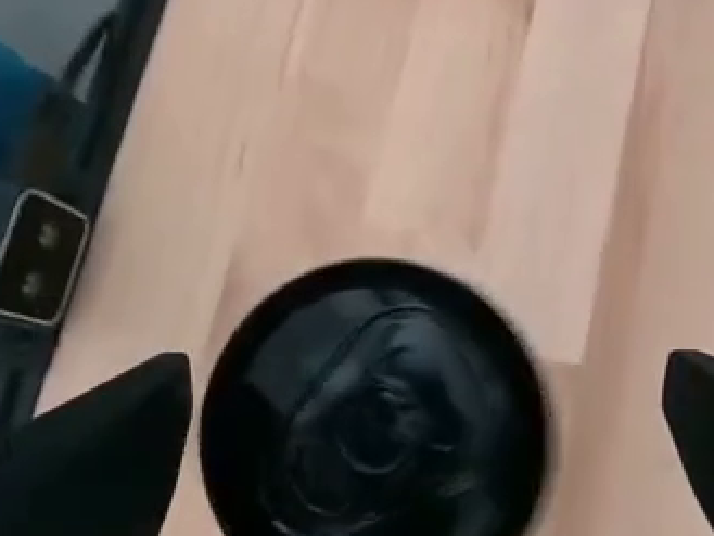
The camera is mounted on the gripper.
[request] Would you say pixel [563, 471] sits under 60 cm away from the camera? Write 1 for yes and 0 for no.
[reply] 1
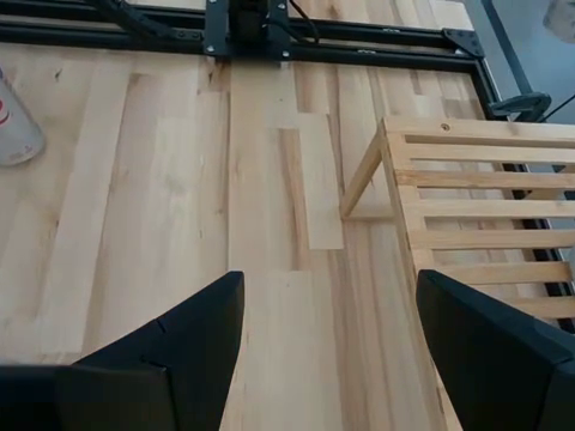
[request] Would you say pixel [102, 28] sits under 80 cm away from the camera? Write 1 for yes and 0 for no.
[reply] 1
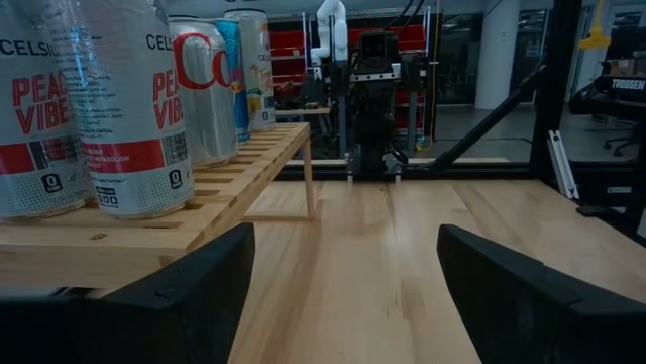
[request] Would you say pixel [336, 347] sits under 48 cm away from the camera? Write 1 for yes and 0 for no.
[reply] 1
